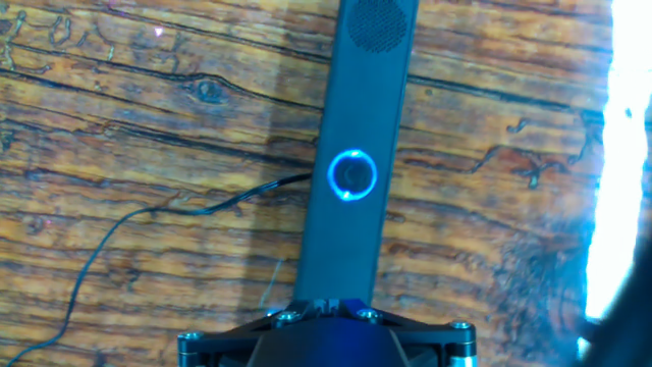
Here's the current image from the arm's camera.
Given the surface at (x=70, y=155) and the knob near (x=352, y=174), return the one farther from the camera. The surface at (x=70, y=155).
Of the surface at (x=604, y=79) and the surface at (x=367, y=289), which has the smaller depth? The surface at (x=367, y=289).
What is the direct line distance between the knob near (x=352, y=174) and the speaker near (x=356, y=112)? Use inches. 1.9 inches.
Can you tell if the surface at (x=86, y=30) is closer to the camera than the speaker near (x=356, y=112)? No.
I'd like the distance from the camera to the surface at (x=51, y=315). Use inches. 15.6 inches.
How far does the surface at (x=523, y=77) lie from the point of view of this shot? Use inches. 16.0 inches.
What's the spatial distance between the surface at (x=51, y=315) and the surface at (x=86, y=30)? Use inches. 9.8 inches.
